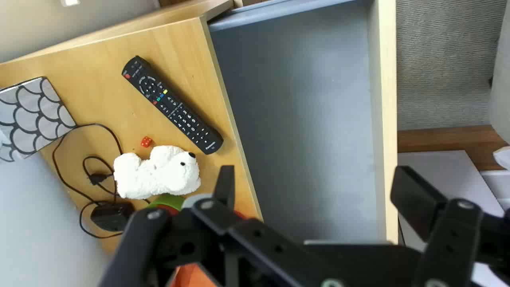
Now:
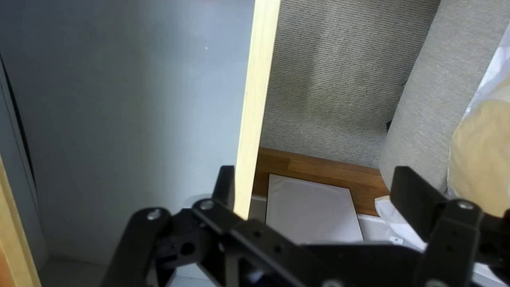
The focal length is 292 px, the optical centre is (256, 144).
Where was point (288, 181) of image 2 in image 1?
[400, 156]
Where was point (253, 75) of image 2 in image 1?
[385, 95]
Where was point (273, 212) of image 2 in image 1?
hidden
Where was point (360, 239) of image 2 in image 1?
[490, 194]
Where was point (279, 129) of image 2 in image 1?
hidden
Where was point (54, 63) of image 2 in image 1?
[238, 117]
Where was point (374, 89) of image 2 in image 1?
[466, 53]
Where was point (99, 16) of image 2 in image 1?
[262, 81]
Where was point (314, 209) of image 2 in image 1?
[434, 176]
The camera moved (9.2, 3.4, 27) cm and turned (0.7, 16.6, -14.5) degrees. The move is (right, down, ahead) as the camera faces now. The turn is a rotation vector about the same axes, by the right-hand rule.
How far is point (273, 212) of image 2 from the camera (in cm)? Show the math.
Same point in image 1: hidden, so can't triangulate
Estimated depth: about 113.0 cm
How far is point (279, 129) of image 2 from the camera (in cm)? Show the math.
Same point in image 1: hidden, so can't triangulate
Estimated depth: about 117.4 cm
